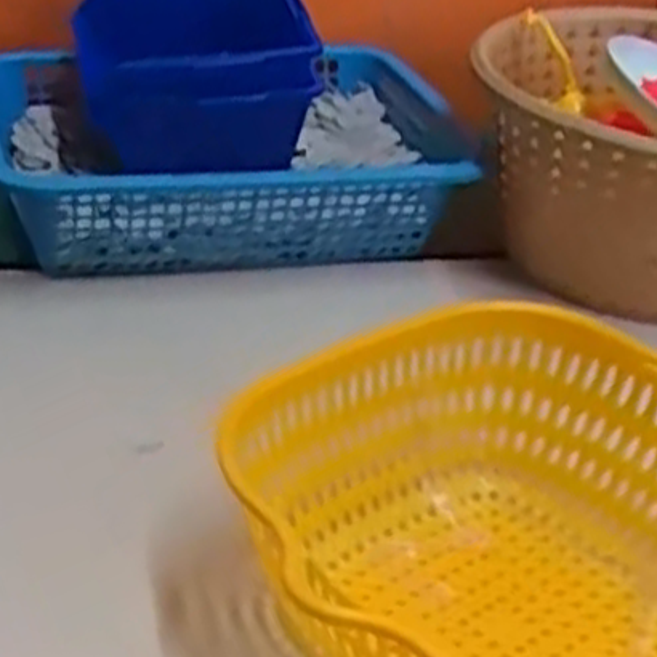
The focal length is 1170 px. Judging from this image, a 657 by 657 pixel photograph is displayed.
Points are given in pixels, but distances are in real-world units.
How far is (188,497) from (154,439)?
0.154 ft

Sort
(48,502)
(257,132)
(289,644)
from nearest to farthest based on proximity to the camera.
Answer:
1. (289,644)
2. (48,502)
3. (257,132)

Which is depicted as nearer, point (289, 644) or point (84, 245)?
point (289, 644)

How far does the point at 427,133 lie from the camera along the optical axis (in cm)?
77.3

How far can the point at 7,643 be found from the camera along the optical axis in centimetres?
41.1

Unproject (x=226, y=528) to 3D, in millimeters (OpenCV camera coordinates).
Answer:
(-42, 83, 476)

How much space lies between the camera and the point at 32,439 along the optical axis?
520mm

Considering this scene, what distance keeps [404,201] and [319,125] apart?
0.437ft

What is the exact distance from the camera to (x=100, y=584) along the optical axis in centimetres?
44.3

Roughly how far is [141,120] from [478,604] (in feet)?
1.168

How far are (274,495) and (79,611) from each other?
0.286ft

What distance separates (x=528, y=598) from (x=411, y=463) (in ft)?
0.250

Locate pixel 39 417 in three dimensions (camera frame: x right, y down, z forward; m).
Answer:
(-0.136, 0.042, 0.536)

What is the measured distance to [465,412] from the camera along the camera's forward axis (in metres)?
0.517

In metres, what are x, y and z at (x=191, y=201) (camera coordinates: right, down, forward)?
(-0.074, -0.068, 0.634)

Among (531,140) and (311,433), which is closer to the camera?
(311,433)

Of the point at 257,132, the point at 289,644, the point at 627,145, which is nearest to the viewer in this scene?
the point at 289,644

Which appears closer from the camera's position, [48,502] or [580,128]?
[48,502]

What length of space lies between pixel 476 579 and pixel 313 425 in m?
0.092

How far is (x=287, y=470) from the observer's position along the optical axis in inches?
17.79

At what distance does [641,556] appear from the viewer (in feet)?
1.593

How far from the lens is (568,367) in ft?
1.657

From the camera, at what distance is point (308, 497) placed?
466 millimetres
